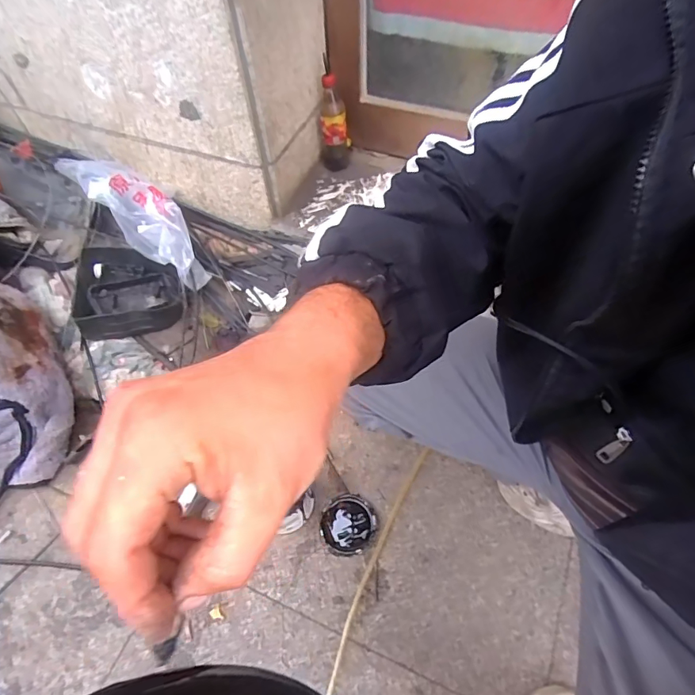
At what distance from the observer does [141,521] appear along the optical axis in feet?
0.529

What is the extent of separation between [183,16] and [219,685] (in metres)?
0.923

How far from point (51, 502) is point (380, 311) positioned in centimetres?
85.9

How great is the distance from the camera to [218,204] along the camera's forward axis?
1105mm

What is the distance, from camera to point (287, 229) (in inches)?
42.23

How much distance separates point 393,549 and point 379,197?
76.7 centimetres

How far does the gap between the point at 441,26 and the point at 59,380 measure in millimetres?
1027

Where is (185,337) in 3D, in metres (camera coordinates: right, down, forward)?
(-0.345, -0.022, 0.975)

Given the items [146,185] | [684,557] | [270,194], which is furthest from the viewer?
[270,194]

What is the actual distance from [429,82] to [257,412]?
1085 millimetres

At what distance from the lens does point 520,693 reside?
0.655m

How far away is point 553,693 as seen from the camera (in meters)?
0.632

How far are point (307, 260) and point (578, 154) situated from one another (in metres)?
0.166

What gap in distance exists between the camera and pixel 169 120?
973 millimetres

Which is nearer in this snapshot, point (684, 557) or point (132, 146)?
point (684, 557)

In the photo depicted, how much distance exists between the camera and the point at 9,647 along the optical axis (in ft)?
2.342

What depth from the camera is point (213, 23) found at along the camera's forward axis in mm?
744

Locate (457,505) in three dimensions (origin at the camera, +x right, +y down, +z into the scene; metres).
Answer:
(0.192, 0.275, 0.801)

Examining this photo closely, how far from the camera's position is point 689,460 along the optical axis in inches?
12.47

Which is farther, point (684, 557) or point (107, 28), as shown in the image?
point (107, 28)

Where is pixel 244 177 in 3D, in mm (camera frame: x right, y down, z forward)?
(-226, -374, 1012)

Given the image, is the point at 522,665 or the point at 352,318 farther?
the point at 522,665

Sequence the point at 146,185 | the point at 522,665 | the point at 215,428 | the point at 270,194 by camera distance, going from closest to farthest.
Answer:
the point at 215,428 < the point at 522,665 < the point at 146,185 < the point at 270,194
